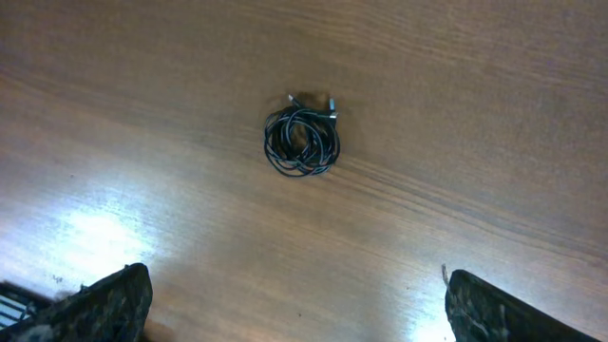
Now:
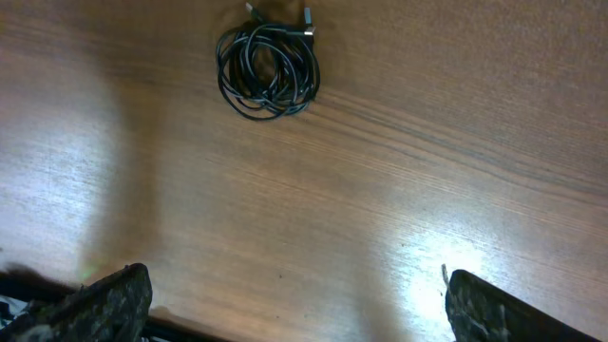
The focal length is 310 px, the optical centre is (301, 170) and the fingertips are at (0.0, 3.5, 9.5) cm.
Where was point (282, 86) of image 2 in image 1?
[311, 152]
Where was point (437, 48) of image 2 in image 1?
[427, 129]
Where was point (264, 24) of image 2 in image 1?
[301, 109]
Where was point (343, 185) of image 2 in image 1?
[356, 233]
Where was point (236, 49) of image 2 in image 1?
[278, 125]
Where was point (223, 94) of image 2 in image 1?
[267, 156]
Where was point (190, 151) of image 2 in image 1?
[234, 200]
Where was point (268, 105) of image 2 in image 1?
[299, 166]
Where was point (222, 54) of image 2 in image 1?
[268, 128]
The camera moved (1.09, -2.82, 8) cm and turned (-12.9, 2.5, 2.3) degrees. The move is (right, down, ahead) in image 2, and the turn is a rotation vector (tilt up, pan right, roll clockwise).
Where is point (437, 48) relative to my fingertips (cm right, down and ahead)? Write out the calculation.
Match in image 1: (427, 129)
Lens distortion: small
Corrected for the turn = (427, 129) rotated by (12.9, -2.5, -2.3) degrees = (415, 51)
Disparity in x = 415 - 437 = -22 px
Pixels from centre = 415 - 301 = 114 px
Depth = (focal length · move right - pixels from centre · move ahead) / disparity = (310 · 1.09 - 114 · 8) / (-22) = (337.9 - 912) / (-22) = -574.1 / (-22) = 26.1 cm
Right of the camera ≈ 11.6 cm
Down from the camera ≈ -10.3 cm
From the fingertips = (right, down, depth) - fingertips = (11.6, -10.3, 26.1) - (0.0, 3.5, 9.5) = (11.6, -13.8, 16.6) cm
Between the fingers? no
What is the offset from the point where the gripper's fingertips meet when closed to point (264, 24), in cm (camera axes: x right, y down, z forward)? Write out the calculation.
Match in image 1: (301, 109)
Lens distortion: small
Corrected for the turn = (301, 109) rotated by (12.9, -2.5, -2.3) degrees = (283, 32)
Disparity in x = 283 - 264 = 19 px
Pixels from centre = 283 - 301 = -18 px
Depth = (focal length · move right - pixels from centre · move ahead) / disparity = (310 · 1.09 - (-18) · 8) / 19 = (337.9 - (-144)) / 19 = 481.9 / 19 = 25.4 cm
Right of the camera = (x - centre x) · depth / focal length = (264 - 301) · 25.4 / 310 = -3.0 cm
Down from the camera = (y - centre y) · depth / focal length = (24 - 170) · 25.4 / 310 = -12.0 cm
From the fingertips = (right, down, depth) - fingertips = (-3.0, -12.0, 25.4) - (0.0, 3.5, 9.5) = (-3.0, -15.5, 15.9) cm
Between the fingers? no
